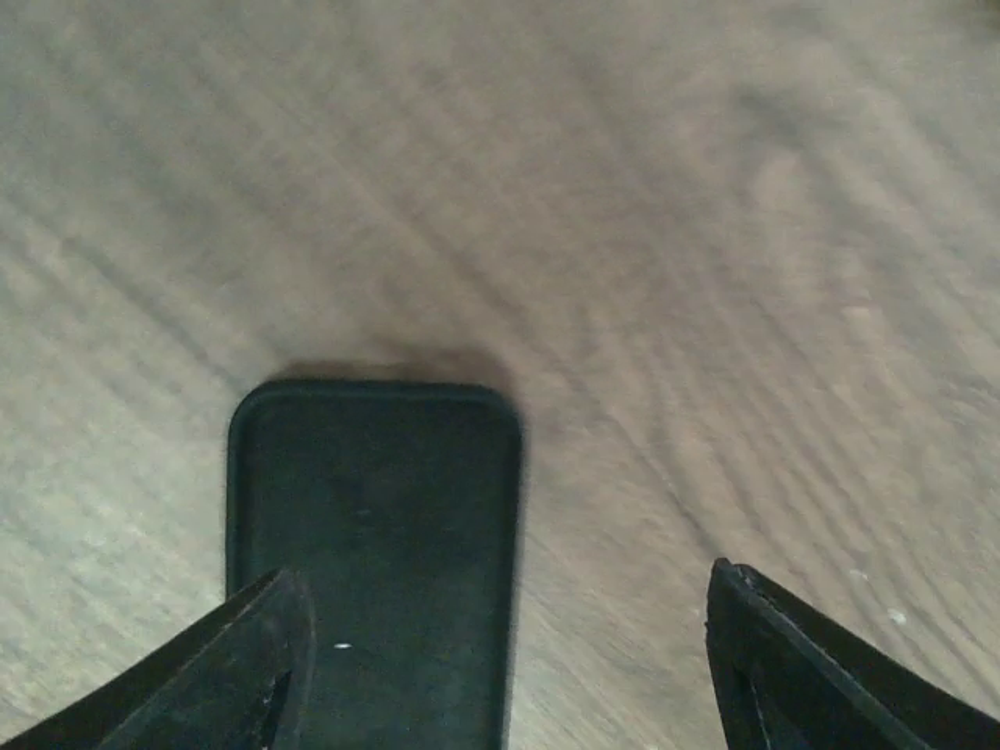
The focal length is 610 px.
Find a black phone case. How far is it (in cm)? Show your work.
Position in the image: (372, 488)
Endpoints: (227, 562), (514, 570)
Size in pixels = sqrt((514 - 227)^2 + (570 - 562)^2) = 287 px
True size: about 7.7 cm
Depth = focal length * true size / size in pixels = 610 * 7.7 / 287 = 16.4 cm
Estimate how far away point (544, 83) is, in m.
0.168
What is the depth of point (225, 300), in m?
0.155
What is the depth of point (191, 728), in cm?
6.1
